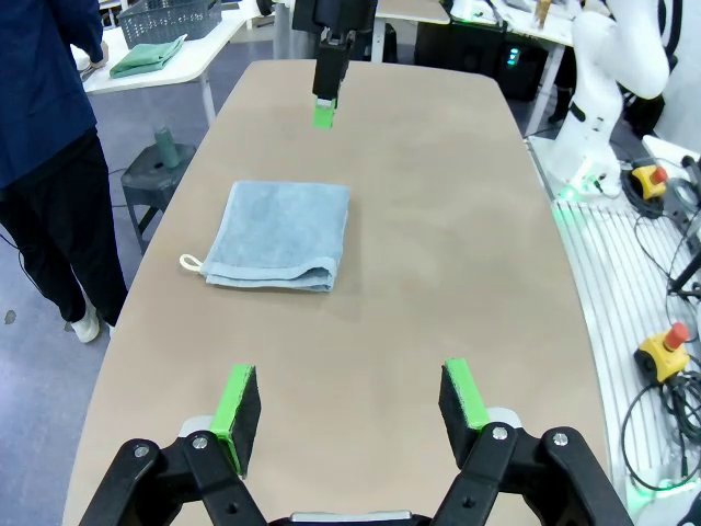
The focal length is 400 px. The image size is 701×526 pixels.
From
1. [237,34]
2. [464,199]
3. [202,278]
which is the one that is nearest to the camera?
[202,278]

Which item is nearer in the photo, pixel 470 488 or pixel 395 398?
pixel 470 488

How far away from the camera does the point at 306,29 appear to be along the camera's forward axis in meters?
0.384

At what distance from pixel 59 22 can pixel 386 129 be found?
727 millimetres

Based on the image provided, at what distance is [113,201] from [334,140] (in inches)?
67.78

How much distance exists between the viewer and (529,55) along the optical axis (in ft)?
7.167

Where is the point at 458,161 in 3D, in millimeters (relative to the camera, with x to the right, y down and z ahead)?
(185, -184, 638)

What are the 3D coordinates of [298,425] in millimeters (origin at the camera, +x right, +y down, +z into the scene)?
(-51, 157, 381)

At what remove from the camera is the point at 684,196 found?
2.553ft

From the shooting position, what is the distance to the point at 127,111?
2382 mm

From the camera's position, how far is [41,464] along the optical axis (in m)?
1.035

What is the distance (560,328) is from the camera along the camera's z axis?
454mm

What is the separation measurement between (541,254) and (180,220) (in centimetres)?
52.4

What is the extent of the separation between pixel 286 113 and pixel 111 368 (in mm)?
543

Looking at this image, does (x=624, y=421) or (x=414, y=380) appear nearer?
(x=414, y=380)

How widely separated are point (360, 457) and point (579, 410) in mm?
259

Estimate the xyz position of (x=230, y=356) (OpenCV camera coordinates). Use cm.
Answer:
(-13.1, 9.5, 42.3)

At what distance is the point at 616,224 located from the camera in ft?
2.538

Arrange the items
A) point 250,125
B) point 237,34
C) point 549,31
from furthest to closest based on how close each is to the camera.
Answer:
point 237,34, point 549,31, point 250,125

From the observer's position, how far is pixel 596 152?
74.5cm

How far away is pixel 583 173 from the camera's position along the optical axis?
775 millimetres

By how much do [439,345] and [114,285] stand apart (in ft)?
3.392
